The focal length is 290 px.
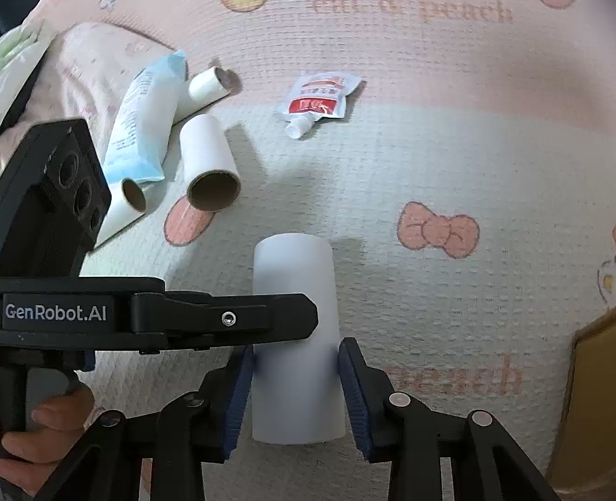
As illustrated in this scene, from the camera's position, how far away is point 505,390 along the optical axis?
0.372 feet

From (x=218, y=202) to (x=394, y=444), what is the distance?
211 mm

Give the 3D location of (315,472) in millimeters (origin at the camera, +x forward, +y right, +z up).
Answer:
(117, 5, -115)

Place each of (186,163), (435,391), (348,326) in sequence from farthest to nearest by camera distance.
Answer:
(186,163) > (348,326) > (435,391)

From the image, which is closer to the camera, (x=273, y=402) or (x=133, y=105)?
(x=273, y=402)

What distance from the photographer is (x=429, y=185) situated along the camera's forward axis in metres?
0.19

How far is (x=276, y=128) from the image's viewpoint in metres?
0.26

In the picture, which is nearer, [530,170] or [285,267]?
[285,267]

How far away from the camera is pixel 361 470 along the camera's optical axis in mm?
113

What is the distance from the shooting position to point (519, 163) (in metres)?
0.18

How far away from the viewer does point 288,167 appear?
0.23m

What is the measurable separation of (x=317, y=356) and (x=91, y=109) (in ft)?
1.30

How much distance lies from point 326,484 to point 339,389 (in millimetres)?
59

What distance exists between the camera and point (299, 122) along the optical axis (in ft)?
0.78

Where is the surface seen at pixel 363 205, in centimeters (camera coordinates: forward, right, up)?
(19.4, 3.8, 3.1)

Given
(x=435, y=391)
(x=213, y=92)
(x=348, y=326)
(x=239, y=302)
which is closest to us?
(x=239, y=302)

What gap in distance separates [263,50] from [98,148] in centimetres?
23.2

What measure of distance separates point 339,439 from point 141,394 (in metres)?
0.14

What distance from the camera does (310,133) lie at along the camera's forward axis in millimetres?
245

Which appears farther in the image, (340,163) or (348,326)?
(340,163)

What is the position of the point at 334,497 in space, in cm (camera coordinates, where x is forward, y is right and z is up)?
(10.8, 1.6, -12.7)

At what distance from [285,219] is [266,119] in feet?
0.43

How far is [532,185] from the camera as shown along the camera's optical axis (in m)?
0.17
